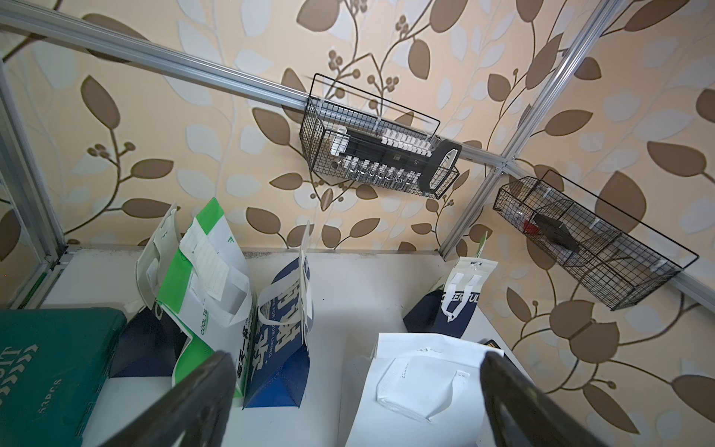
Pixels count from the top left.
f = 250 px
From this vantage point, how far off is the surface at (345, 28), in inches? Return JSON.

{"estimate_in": 20.0}

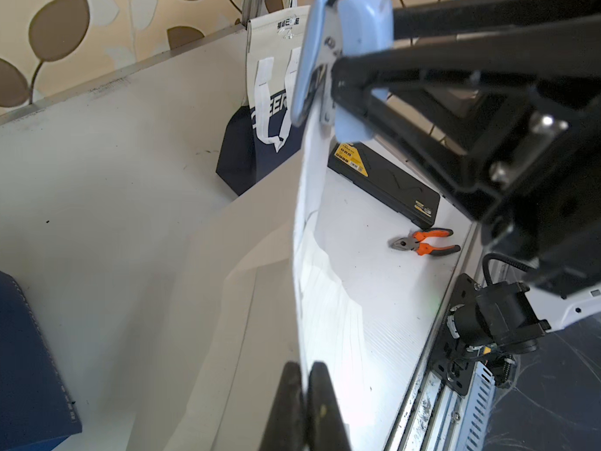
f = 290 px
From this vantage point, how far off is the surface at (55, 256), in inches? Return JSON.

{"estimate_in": 15.1}

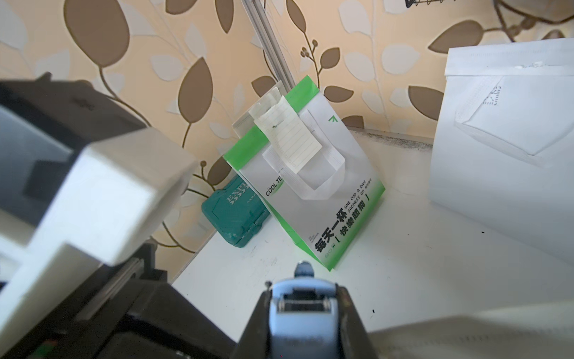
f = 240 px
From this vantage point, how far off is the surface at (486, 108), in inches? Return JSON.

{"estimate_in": 12.3}

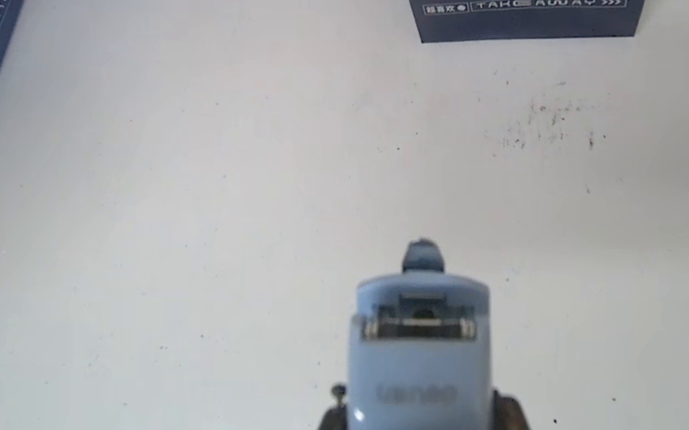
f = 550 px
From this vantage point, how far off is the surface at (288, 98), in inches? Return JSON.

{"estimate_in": 13.4}

